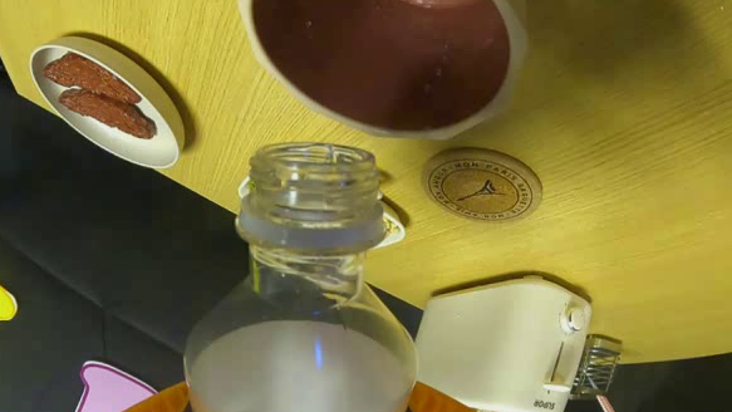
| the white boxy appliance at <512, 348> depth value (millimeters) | 345 |
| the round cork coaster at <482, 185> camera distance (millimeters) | 304 |
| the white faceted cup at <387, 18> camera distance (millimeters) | 163 |
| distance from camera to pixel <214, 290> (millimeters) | 599 |
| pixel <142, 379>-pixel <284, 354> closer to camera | pixel <284, 354> |
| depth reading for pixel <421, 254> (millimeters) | 473 |
